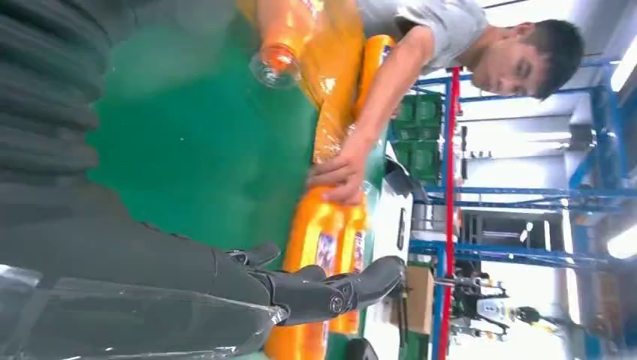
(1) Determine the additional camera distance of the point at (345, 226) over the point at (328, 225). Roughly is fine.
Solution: Close to 10 cm.
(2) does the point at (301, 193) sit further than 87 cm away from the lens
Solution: No
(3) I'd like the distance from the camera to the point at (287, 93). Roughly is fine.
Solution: Somewhere near 48 cm.
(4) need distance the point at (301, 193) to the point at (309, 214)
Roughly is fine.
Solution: About 7 cm, straight-line.
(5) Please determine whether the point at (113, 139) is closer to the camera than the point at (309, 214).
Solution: Yes
